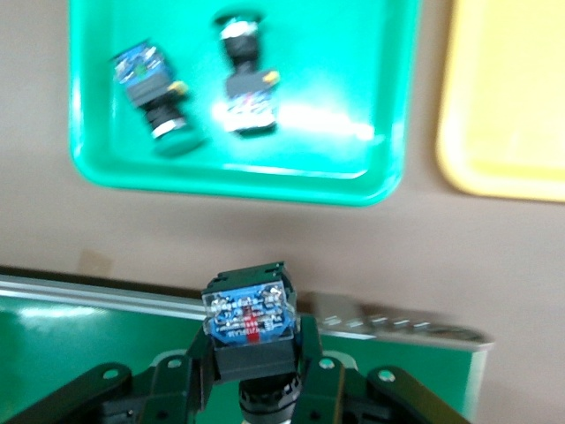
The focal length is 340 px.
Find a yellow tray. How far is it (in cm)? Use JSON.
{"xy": [500, 139], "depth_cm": 26.8}
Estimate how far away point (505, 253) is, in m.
0.280
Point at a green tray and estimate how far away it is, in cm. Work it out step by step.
Location: (342, 55)
Edges: (70, 102), (407, 102)
Span in the image = 407 - 70 = 337 px
Actual span ≈ 25.3 cm
Depth = focal length × actual span / span in the image = 340 × 25.3 / 337 = 25.5 cm
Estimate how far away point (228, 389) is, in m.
0.229
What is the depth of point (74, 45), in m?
0.251
